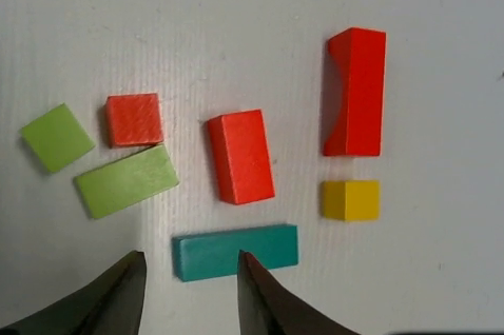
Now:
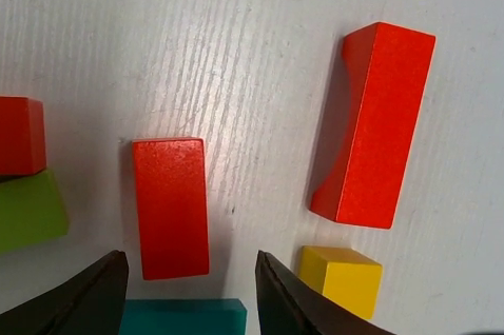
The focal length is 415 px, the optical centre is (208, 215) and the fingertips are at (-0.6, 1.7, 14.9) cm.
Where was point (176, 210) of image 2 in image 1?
[249, 157]
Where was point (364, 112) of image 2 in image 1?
[352, 83]
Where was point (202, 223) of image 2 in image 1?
[267, 164]
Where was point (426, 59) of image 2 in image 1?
[382, 48]
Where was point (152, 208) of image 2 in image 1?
[234, 158]
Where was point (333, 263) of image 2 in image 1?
[349, 182]
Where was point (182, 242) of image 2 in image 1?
[255, 178]
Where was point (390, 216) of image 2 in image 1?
[378, 149]
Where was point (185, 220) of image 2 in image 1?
[255, 163]
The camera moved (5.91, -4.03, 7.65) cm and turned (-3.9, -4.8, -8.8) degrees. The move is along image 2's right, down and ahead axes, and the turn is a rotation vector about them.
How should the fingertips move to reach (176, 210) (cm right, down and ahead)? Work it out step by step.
Same point in image 1: (249, 157)
Lens distortion: small
With the camera's turn undone = (249, 157) rotated by (3.9, 4.8, 8.8) degrees = (296, 137)
Disparity in x = 296 - 176 = 120 px
Pixels from centre = 296 - 208 = 88 px
Depth = (focal length · move right - pixels from centre · move ahead) / disparity = (415 · 5.91 - 88 · 7.65) / 120 = (2452.65 - 673.2) / 120 = 1779.45 / 120 = 14.8 cm
Right of the camera = (x - centre x) · depth / focal length = (176 - 208) · 14.8 / 415 = -1.1 cm
Down from the camera = (y - centre y) · depth / focal length = (210 - 215) · 14.8 / 415 = -0.2 cm
From the fingertips = (right, down, depth) - fingertips = (-1.1, -0.2, 14.8) - (-0.6, 1.7, 14.9) = (-0.5, -1.9, -0.1) cm
Is that point where the fingertips would close? maybe
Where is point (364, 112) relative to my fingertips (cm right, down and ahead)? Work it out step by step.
Same point in image 1: (352, 83)
Lens distortion: small
With the camera's turn undone = (352, 83) rotated by (3.9, 4.8, 8.8) degrees = (418, 74)
Disparity in x = 418 - 364 = 54 px
Pixels from centre = 418 - 208 = 210 px
Depth = (focal length · move right - pixels from centre · move ahead) / disparity = (415 · 5.91 - 210 · 7.65) / 54 = (2452.65 - 1606.5) / 54 = 846.15 / 54 = 15.7 cm
Right of the camera = (x - centre x) · depth / focal length = (364 - 208) · 15.7 / 415 = 5.9 cm
Down from the camera = (y - centre y) · depth / focal length = (112 - 215) · 15.7 / 415 = -3.9 cm
From the fingertips = (right, down, depth) - fingertips = (5.9, -3.9, 15.7) - (-0.6, 1.7, 14.9) = (6.5, -5.6, 0.8) cm
Is that point where the fingertips would close? no
